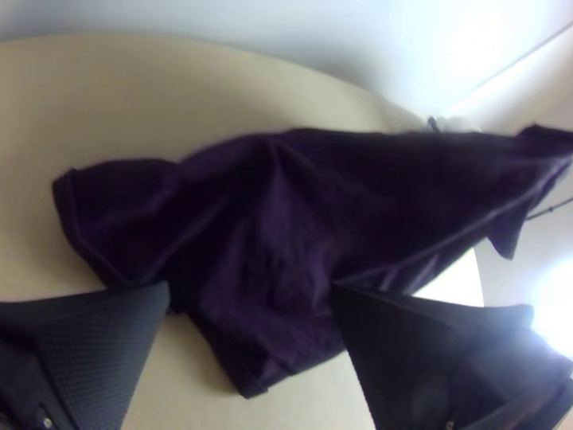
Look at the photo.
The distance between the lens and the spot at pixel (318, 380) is 0.271m.
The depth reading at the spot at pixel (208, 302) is 0.219m.
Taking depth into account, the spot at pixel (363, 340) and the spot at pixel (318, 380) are 0.236m apart.
